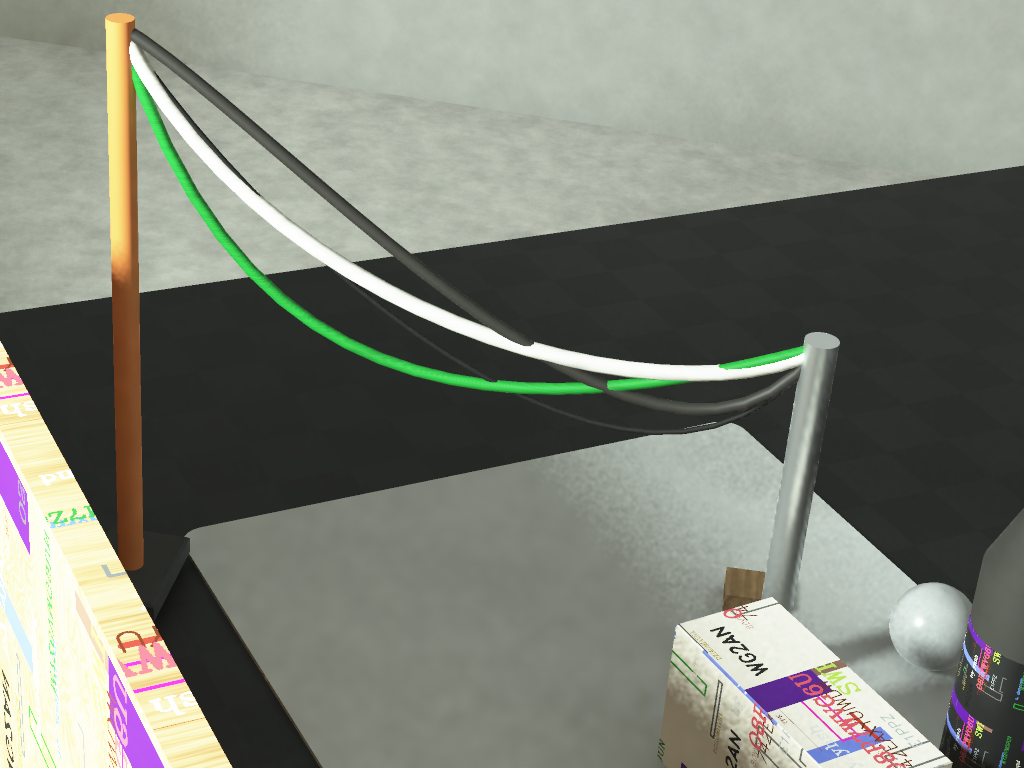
When you look at this photo, can you tell me which of the two, the surface at (882, 723) or the ball @ (930, 625), is positioned farther away from the camera that took it? Answer: The ball @ (930, 625).
What's the length of the vector from the ball @ (930, 625) to the surface at (731, 122)? Round it. Answer: 3.0 m.
Looking at this photo, would you say the surface at (242, 395) is nearer to the camera than the surface at (731, 122)? Answer: Yes.
Give the depth of the surface at (361, 121) relative to the camera. Round it. Answer: 4.2 m.
From where this photo was taken, how far away is the surface at (841, 646)? Round it. Answer: 1.3 m.
the depth at the surface at (903, 472)? Round it. Answer: 1.5 m.
In three-dimensional space, how far apart are the surface at (817, 718) and the surface at (841, 646)? Round it. Answer: 0.2 m.
Work out how far the surface at (817, 718) is from the camera's viewpoint. Round it. Answer: 1.1 m.
